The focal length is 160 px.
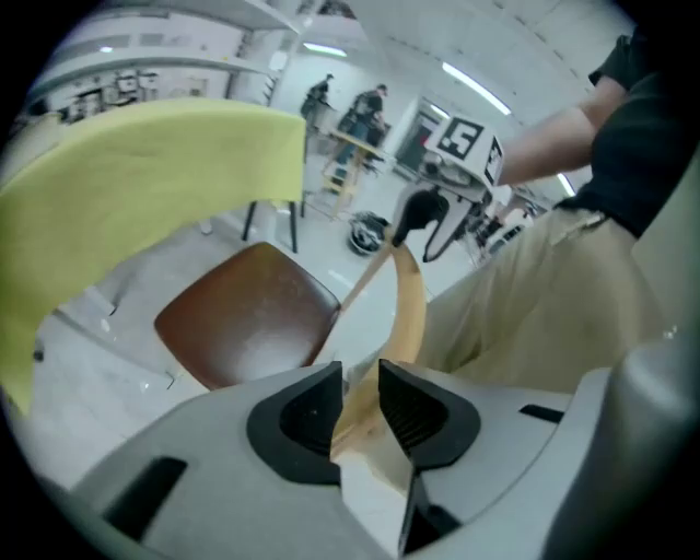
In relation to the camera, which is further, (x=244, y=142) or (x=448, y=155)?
(x=244, y=142)

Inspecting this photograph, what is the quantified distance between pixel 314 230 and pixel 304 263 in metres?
0.42

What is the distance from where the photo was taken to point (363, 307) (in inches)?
45.96

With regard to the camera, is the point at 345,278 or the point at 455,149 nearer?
the point at 455,149

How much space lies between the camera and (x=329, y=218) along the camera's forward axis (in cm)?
162.4

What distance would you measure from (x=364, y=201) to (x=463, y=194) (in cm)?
249.6

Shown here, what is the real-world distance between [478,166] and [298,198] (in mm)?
662

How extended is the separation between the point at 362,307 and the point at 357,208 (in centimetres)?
153.7

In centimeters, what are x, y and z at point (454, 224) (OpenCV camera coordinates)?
(12.5, -7.0, 18.7)

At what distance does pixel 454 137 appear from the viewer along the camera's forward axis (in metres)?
0.16

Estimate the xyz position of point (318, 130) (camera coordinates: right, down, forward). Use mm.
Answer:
(-1010, -4041, 3523)

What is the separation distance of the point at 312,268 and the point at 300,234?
0.36 meters

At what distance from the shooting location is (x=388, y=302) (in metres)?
1.30

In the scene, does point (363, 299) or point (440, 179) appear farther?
point (363, 299)

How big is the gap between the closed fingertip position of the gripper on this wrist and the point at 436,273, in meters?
2.09

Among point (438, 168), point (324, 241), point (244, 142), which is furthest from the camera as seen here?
point (324, 241)

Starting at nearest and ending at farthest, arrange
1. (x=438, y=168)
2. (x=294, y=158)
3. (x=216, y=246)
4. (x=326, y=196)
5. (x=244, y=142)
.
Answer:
1. (x=438, y=168)
2. (x=244, y=142)
3. (x=294, y=158)
4. (x=216, y=246)
5. (x=326, y=196)

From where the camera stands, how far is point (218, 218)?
1003 millimetres

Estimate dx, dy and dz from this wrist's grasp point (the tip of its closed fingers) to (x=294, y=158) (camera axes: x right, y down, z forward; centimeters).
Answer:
(-22.3, -48.0, 37.3)

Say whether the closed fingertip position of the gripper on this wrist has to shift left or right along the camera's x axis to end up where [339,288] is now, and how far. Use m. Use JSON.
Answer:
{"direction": "left", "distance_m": 0.124}

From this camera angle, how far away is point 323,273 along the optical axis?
45.93 inches

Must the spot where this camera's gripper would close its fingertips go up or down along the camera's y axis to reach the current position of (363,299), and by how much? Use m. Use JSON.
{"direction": "down", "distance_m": 0.088}

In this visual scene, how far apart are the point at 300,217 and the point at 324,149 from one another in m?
2.95

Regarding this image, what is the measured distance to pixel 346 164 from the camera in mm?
3181

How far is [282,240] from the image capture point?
115.5 centimetres

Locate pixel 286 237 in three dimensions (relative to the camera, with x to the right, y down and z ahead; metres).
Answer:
(-0.532, -0.320, 1.180)

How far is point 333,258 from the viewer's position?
50.82 inches
